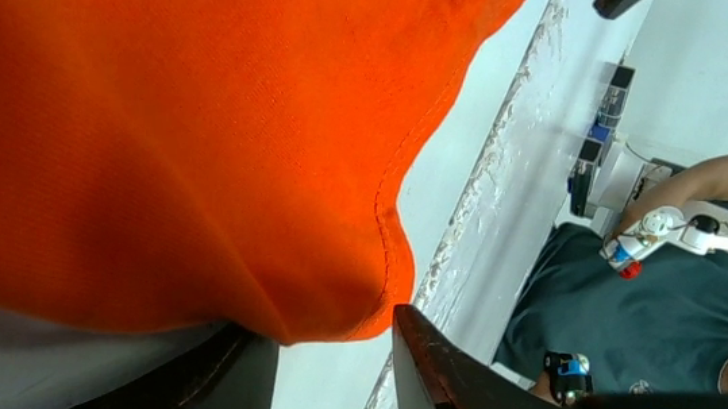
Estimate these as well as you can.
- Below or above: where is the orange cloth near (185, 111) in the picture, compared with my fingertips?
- Above.
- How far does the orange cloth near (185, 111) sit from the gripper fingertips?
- 76 millimetres.
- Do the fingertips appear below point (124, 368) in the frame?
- No.
